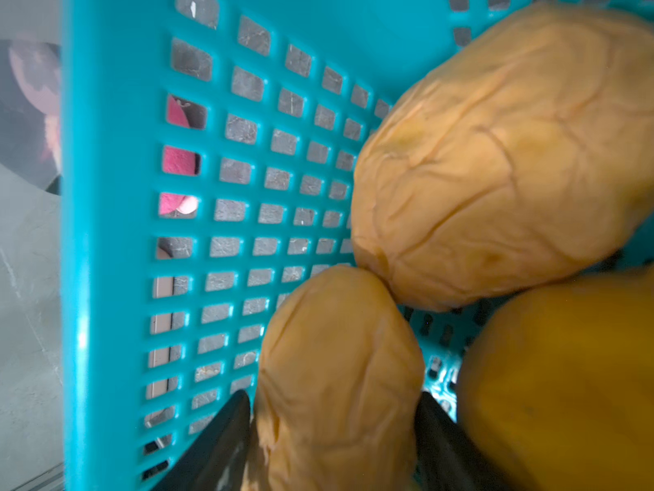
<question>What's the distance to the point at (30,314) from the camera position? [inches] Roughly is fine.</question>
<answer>Around 15 in.</answer>
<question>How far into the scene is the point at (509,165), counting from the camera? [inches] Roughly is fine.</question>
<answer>Around 2 in.</answer>
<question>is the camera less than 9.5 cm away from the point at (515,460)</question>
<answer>Yes.</answer>
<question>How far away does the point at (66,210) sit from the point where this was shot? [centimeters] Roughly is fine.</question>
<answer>Around 6 cm.</answer>
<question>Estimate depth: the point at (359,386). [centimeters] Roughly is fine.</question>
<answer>Around 7 cm.</answer>
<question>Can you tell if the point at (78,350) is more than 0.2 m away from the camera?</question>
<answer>No.</answer>
